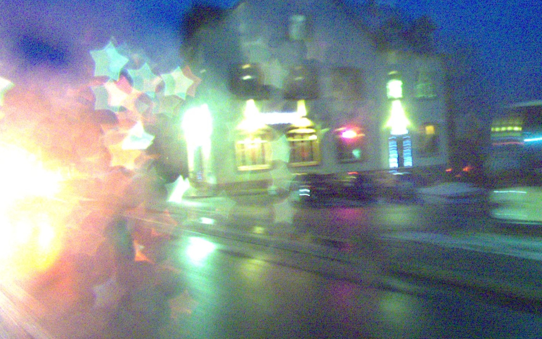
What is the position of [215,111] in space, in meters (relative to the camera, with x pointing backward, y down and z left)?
(-23.60, -3.38, 3.26)

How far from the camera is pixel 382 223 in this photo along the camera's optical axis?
32.1ft

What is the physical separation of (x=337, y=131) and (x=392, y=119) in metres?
5.04

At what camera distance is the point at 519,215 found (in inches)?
328

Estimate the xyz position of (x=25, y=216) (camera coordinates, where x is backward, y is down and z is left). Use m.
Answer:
(-12.62, 1.42, 7.54)

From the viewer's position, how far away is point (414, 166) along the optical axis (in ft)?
94.5

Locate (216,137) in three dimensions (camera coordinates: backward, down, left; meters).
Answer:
(-23.62, -1.88, 3.24)

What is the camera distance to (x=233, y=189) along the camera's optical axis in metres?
23.9

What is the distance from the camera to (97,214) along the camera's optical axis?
42.1 feet

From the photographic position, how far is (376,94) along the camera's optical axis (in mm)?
27222

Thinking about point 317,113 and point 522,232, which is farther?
point 317,113

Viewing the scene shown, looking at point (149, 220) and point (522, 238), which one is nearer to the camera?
point (522, 238)

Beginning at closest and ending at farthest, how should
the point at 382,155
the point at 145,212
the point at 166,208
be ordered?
the point at 145,212
the point at 166,208
the point at 382,155

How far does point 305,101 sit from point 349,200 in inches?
331

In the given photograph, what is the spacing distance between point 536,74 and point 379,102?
19384 millimetres

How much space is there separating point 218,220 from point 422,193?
15980mm

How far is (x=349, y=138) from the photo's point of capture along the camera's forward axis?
26729 millimetres

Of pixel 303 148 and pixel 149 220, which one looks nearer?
pixel 149 220

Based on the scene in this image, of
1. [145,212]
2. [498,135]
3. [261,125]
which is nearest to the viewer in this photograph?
[498,135]

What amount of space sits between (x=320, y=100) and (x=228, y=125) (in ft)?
21.4

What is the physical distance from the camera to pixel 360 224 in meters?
9.64

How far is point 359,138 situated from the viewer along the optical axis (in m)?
27.0

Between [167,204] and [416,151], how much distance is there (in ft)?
66.0
